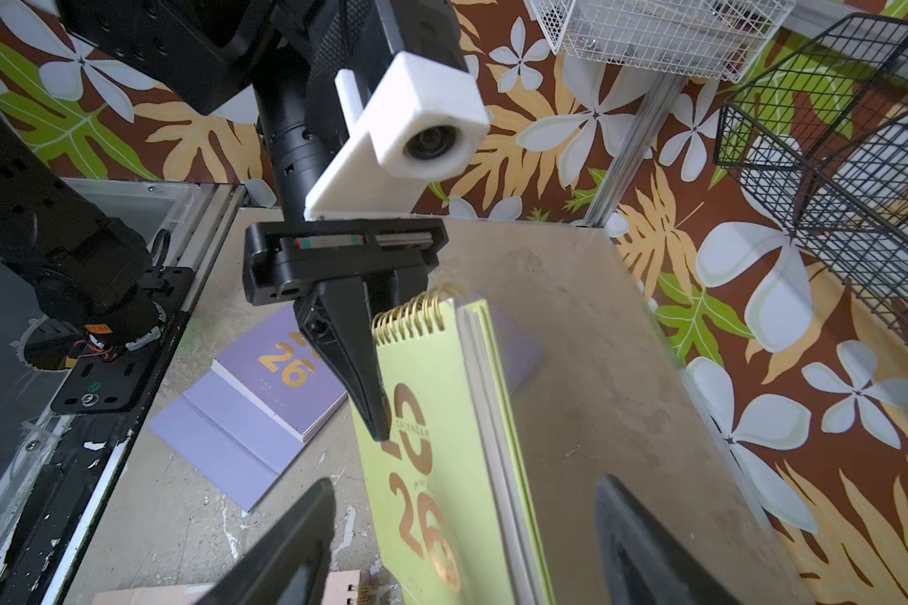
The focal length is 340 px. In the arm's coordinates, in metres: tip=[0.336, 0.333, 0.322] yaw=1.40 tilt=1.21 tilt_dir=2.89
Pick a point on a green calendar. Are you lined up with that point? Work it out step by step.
Green calendar: pixel (441, 473)
Where the gripper would land if lowered vertically: (428, 549)
Error right in the picture ~ -0.003 m
Error up in the picture ~ 0.015 m
Picture right, in the arm's axes = (cos(yaw), sin(yaw)) = (cos(1.40), sin(1.40)) = (0.170, 0.985)
Picture up, in the arm's axes = (-sin(yaw), cos(yaw)) = (-0.985, 0.170)
Move = error right * picture right + error up * picture up = -0.003 * (0.170, 0.985) + 0.015 * (-0.985, 0.170) = (-0.015, 0.000) m
Goal = tip + move = (0.336, 0.333) + (-0.015, 0.000) = (0.321, 0.333) m
Length of the move = sqrt((-0.015)**2 + 0.000**2) = 0.015 m
Lined up (within 0.02 m)? 0.015 < 0.02, so yes
